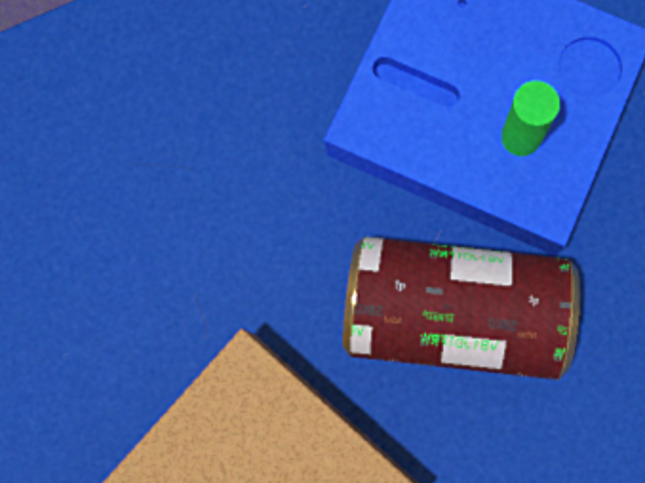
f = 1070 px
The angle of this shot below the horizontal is 80 deg.
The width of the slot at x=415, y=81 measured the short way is 1.4 centimetres.
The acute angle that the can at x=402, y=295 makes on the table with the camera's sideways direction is 7 deg.
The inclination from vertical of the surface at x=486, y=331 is 65 deg.
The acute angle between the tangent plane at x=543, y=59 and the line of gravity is 90 deg.
